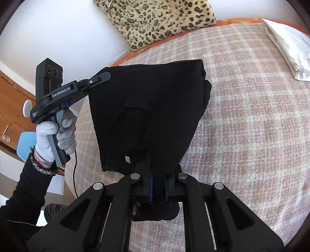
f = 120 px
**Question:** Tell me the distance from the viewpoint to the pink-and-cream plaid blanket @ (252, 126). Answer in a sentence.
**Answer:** The range from the camera to the pink-and-cream plaid blanket @ (252, 126) is 12.5 cm.

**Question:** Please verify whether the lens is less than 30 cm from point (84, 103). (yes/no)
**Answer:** no

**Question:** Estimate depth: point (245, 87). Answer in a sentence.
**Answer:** Point (245, 87) has a depth from the camera of 14.8 cm.

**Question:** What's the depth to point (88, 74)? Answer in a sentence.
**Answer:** Point (88, 74) has a depth from the camera of 73.5 cm.

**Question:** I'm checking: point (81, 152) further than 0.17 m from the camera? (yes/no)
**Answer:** yes

